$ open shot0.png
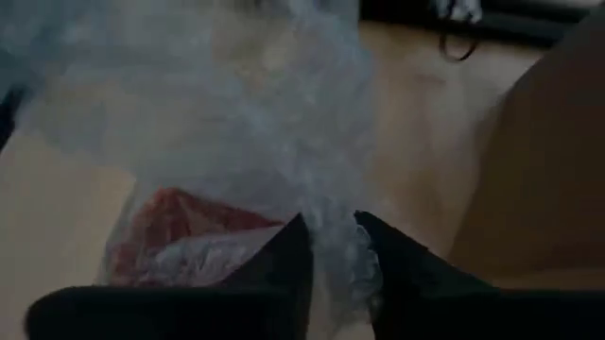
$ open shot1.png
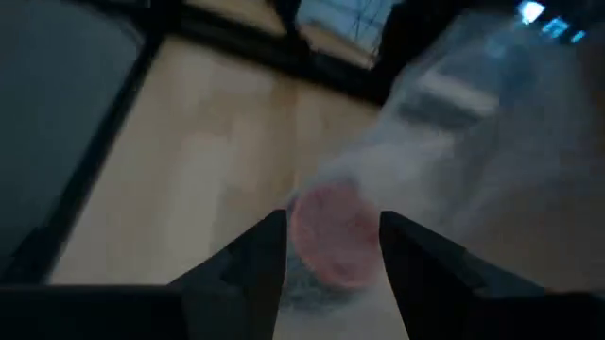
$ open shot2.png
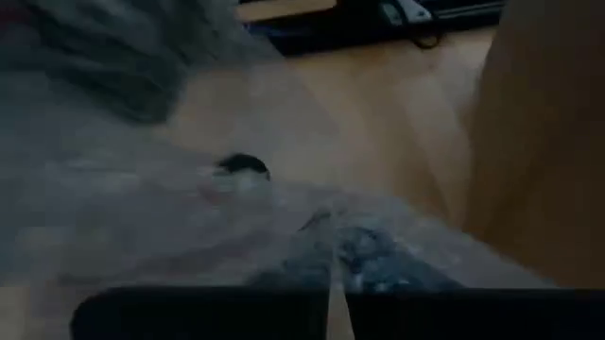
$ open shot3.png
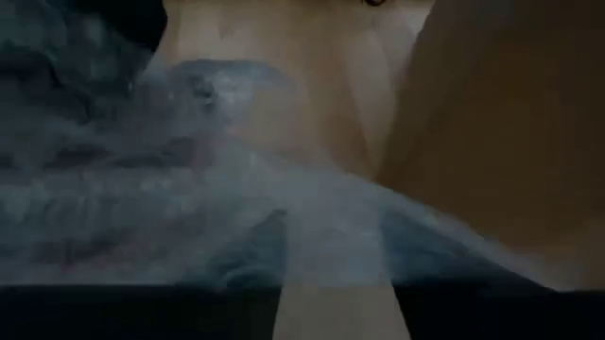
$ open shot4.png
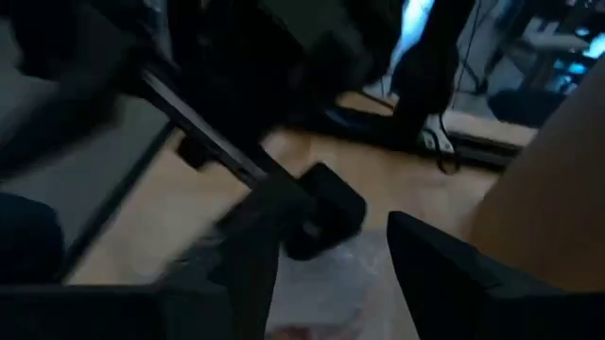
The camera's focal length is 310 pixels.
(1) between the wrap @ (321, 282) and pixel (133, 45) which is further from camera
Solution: The wrap @ (321, 282) is further.
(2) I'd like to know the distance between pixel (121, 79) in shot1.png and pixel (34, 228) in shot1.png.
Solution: It comes to 193 mm.
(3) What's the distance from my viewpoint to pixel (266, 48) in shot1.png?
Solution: Depth: 470 mm.
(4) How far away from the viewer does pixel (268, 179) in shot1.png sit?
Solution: It's about 373 mm away.
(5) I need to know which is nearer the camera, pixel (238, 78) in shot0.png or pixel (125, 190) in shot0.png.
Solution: Going with pixel (125, 190) in shot0.png.
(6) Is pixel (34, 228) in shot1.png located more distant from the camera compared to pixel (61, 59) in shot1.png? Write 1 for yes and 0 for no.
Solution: 0
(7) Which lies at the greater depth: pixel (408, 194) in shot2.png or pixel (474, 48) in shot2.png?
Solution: Pixel (474, 48) in shot2.png is more distant.
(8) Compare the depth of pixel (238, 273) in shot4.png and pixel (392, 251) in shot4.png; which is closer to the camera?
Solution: Pixel (238, 273) in shot4.png is closest.
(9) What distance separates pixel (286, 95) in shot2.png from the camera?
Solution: 331 mm or so.
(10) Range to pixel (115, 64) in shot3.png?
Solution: It's roughly 128 mm from the lens.
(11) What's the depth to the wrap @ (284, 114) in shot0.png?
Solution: I'd estimate 298 mm.
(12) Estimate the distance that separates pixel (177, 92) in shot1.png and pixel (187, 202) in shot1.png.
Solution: 157 mm
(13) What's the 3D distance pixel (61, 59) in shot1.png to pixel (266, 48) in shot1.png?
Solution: The distance is about 258 mm.
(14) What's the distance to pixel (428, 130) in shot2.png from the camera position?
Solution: The camera is 288 mm from pixel (428, 130) in shot2.png.
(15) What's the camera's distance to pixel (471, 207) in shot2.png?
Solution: Looks like 240 mm.
